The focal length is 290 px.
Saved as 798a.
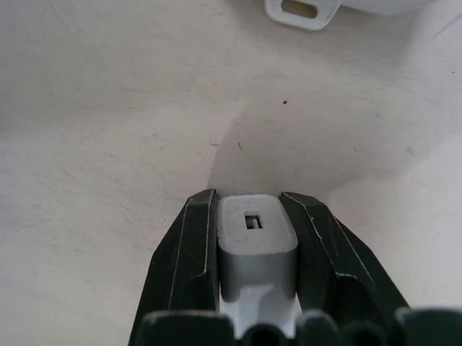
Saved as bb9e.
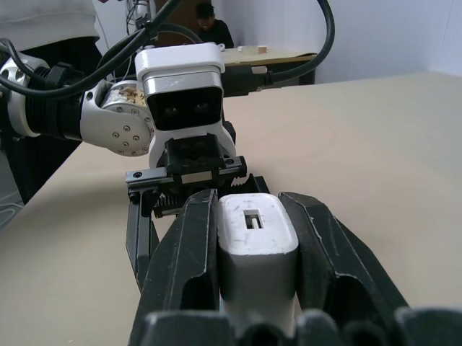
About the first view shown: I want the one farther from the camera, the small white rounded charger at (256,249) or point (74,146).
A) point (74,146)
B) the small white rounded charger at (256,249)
A

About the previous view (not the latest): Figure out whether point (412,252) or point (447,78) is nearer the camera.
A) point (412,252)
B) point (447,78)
B

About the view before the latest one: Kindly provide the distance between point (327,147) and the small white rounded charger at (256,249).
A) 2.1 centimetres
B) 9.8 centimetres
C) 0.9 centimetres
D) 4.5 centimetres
D

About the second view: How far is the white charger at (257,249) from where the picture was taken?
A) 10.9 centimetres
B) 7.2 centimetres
B

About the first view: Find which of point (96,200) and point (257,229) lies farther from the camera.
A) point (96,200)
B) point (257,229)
A

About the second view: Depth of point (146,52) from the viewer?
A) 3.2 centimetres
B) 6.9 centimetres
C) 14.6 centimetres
C

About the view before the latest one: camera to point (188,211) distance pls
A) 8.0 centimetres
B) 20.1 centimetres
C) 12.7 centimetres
A

